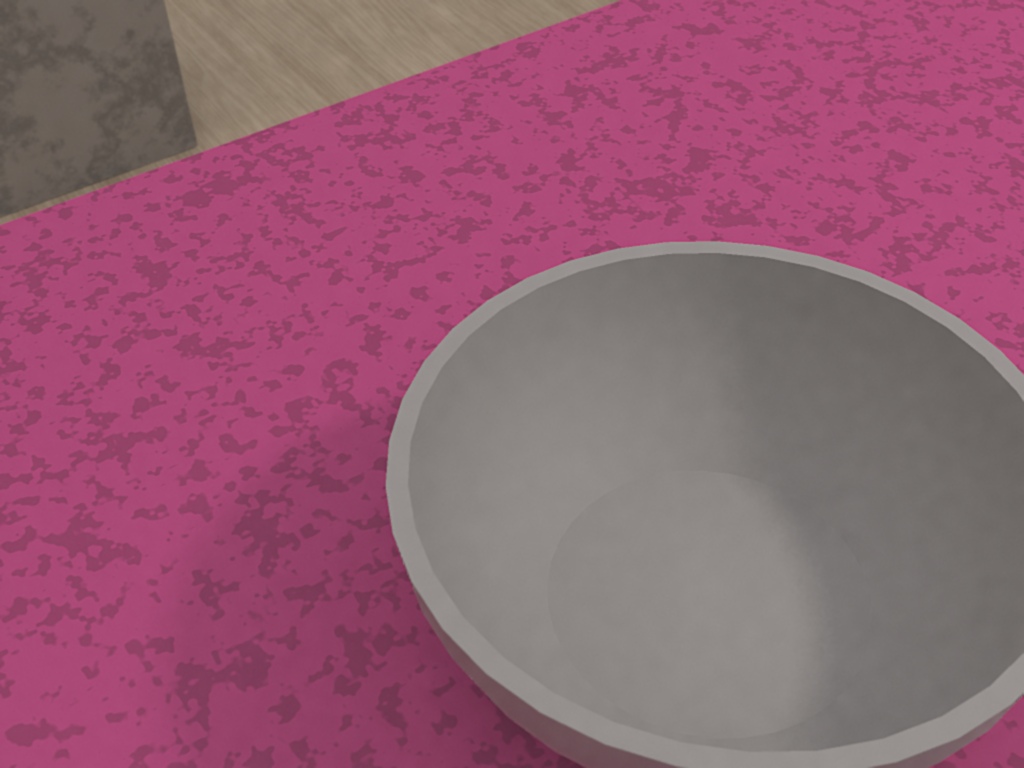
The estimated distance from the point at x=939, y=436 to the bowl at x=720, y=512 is 3.7 centimeters.
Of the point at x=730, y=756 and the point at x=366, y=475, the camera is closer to the point at x=730, y=756.
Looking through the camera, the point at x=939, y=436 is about 19.3 centimeters away.
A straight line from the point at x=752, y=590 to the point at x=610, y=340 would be 4.7 centimeters long.
